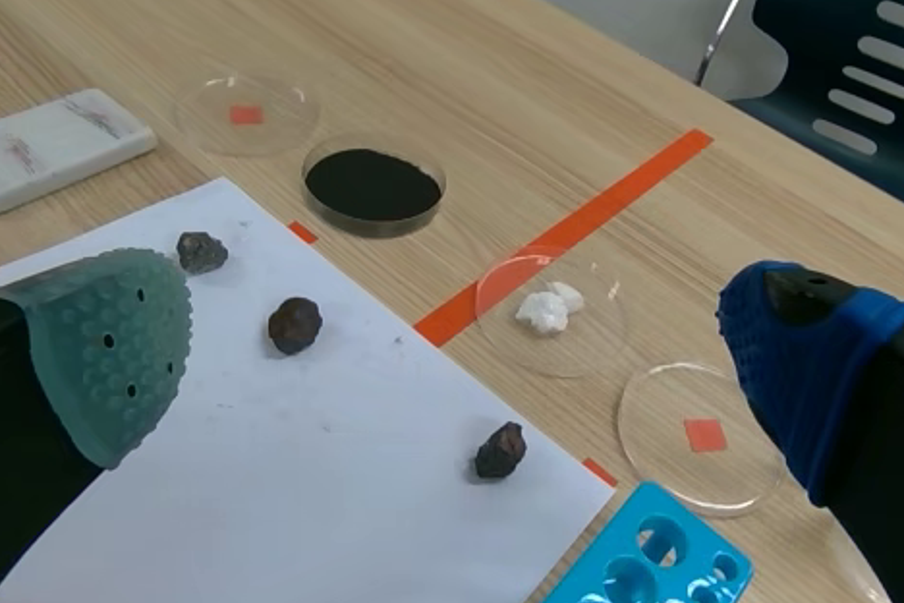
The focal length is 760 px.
(1) Check whether the width of the dark rock near (294, 325) is under 12mm.
Solution: No
(2) Please tell me the depth of the dark rock near (294, 325) as seen from the camera.
Solution: 375mm
